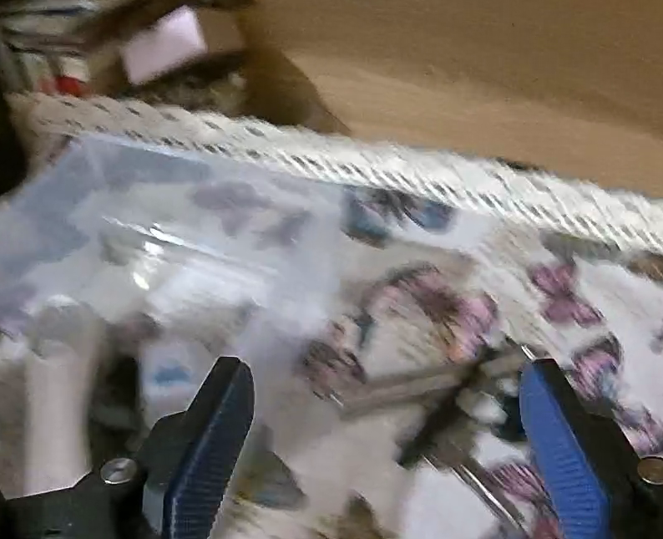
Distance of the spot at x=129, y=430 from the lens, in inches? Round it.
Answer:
8 inches
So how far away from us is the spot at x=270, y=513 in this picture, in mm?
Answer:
199 millimeters
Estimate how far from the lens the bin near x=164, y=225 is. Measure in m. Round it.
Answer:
0.32 meters
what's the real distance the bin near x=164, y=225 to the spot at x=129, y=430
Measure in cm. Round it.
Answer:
15 centimeters
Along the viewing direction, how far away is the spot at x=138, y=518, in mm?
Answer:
71 millimeters
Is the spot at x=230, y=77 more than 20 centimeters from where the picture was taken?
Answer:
Yep
